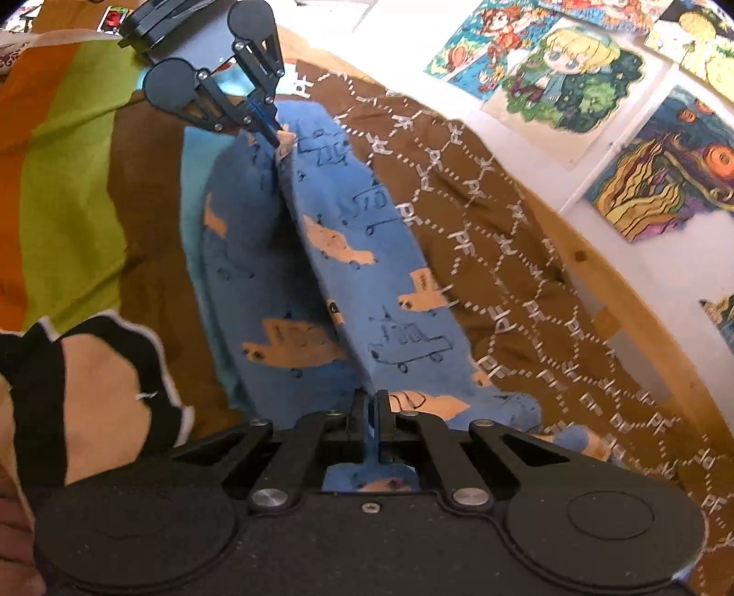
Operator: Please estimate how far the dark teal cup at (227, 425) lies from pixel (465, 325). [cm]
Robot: Not in the image.
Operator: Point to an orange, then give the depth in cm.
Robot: Not visible.
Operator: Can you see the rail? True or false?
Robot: True.
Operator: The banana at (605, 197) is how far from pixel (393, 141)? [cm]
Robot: Not found.
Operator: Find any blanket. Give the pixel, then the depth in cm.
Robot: (482, 238), 42.6 cm
